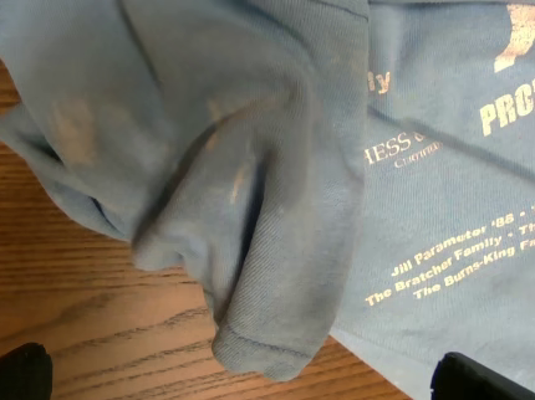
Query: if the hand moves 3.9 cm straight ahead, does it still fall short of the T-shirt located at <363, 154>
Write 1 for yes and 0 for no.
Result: 1
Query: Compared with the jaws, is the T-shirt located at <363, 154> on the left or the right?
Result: Right.
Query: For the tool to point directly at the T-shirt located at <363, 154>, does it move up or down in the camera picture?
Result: Up.
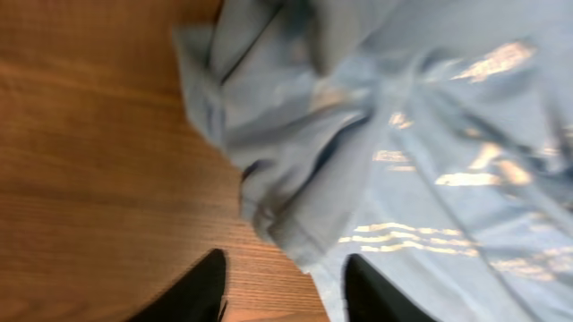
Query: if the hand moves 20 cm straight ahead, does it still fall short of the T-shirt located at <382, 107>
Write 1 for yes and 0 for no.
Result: 0
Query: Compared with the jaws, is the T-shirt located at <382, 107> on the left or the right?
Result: Right.
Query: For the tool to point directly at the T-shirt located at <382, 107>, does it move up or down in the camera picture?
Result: Up.
